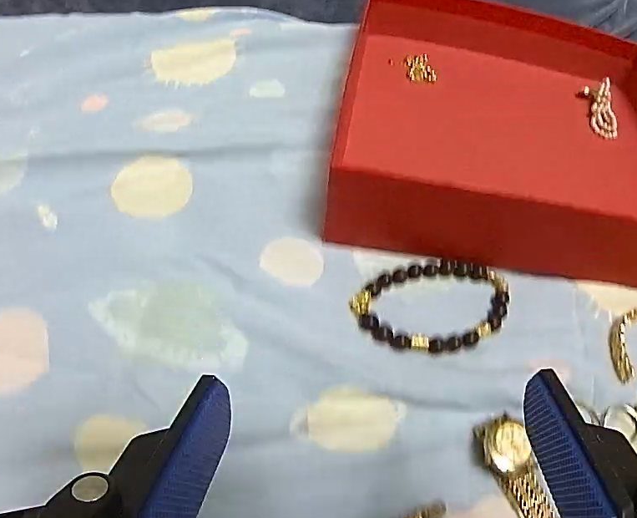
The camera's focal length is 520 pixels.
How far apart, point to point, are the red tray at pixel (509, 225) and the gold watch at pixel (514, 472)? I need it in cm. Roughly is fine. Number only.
11

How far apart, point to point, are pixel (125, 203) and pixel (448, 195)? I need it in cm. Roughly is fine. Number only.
16

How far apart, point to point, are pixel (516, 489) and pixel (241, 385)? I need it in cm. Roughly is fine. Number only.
11

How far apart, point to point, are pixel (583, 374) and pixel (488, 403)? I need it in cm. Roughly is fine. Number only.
5

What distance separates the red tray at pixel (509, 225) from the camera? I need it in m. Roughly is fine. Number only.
0.22

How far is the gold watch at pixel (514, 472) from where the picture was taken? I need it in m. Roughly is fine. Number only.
0.17

